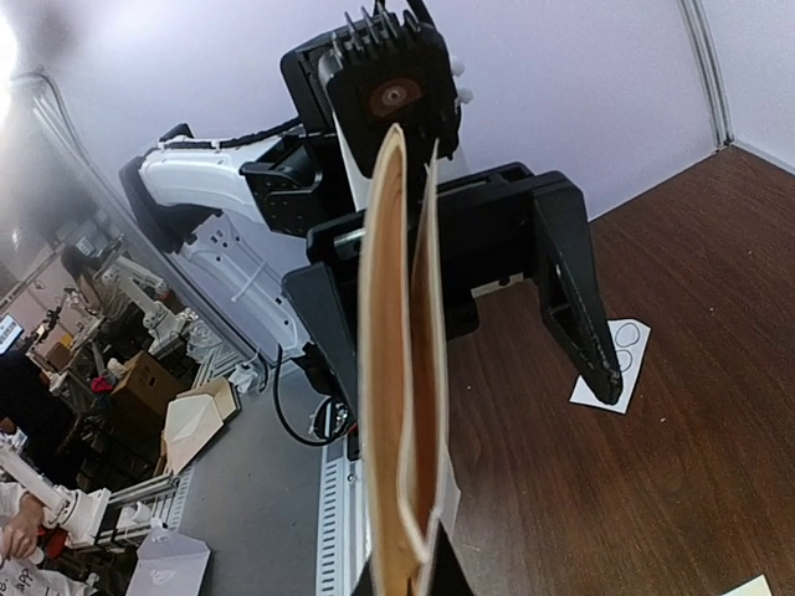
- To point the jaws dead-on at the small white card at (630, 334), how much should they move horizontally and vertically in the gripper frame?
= 25.9 centimeters to the right, 13.0 centimeters down.
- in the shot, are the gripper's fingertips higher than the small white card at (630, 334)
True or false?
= False.
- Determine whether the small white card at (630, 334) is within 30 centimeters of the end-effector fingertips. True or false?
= False.
